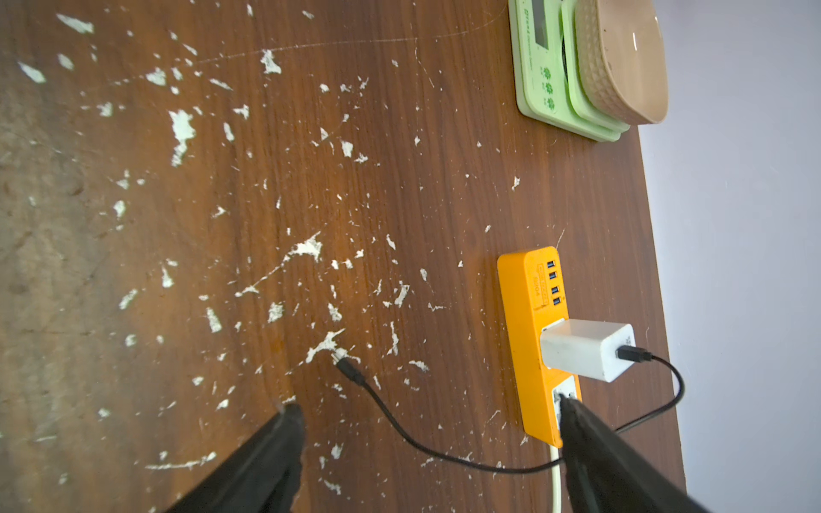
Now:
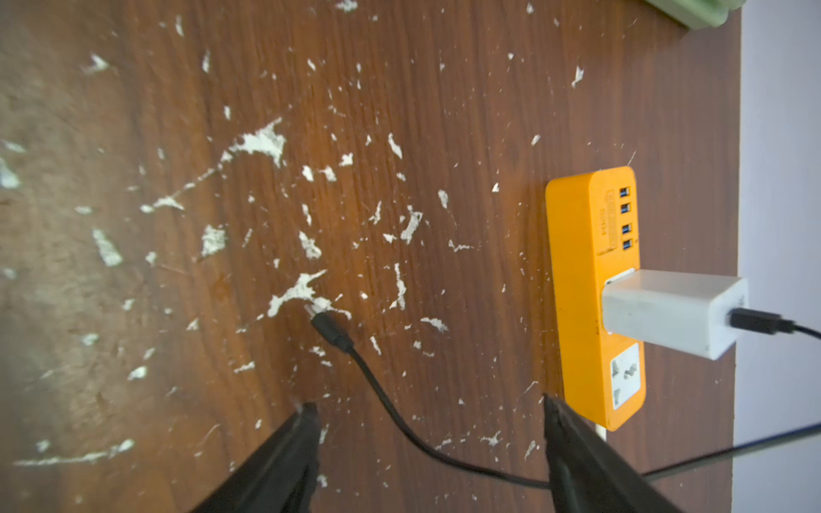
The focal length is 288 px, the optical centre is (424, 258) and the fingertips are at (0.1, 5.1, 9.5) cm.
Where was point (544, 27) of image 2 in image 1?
[489, 154]
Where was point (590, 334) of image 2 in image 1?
[534, 369]
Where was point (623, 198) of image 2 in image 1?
[550, 268]
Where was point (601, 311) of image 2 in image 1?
[541, 351]
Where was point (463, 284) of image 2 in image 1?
[439, 334]
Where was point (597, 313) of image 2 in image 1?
[538, 353]
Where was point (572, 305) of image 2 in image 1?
[521, 348]
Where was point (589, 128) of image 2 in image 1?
[527, 216]
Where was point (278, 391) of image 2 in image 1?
[310, 417]
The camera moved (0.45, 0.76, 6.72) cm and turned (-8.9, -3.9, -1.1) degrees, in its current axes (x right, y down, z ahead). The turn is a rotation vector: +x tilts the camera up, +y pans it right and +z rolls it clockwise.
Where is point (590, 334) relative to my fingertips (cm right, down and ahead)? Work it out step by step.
Match in image 1: (534, 369)
Lens distortion: small
With the camera's turn undone = (534, 369) rotated by (8.9, 3.9, 1.1) degrees = (550, 325)
Parallax in x = 550 - 590 = -40 px
Pixels from centre = 550 - 424 = 126 px
Depth = (focal length × move right - pixels from centre × move ahead) / parallax = (288 × 0.45 - 126 × 6.72) / (-40) = (129.6 - 846.72) / (-40) = -717.12 / (-40) = 17.9 cm
Right of the camera ≈ 10.3 cm
Down from the camera ≈ 4.4 cm
From the fingertips = (right, down, depth) - fingertips = (10.3, 4.4, 17.9) - (0.1, 5.1, 9.5) = (10.2, -0.7, 8.4) cm
Between the fingers? no
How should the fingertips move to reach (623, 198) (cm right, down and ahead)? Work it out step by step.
Match in image 1: (550, 268)
Lens distortion: small
With the camera's turn undone = (550, 268) rotated by (8.9, 3.9, 1.1) degrees = (575, 225)
Parallax in x = 575 - 623 = -48 px
Pixels from centre = 575 - 424 = 151 px
Depth = (focal length × move right - pixels from centre × move ahead) / parallax = (288 × 0.45 - 151 × 6.72) / (-48) = (129.6 - 1014.72) / (-48) = -885.12 / (-48) = 18.4 cm
Right of the camera ≈ 12.7 cm
Down from the camera ≈ -3.6 cm
From the fingertips = (right, down, depth) - fingertips = (12.7, -3.6, 18.4) - (0.1, 5.1, 9.5) = (12.6, -8.7, 8.9) cm
Between the fingers? no
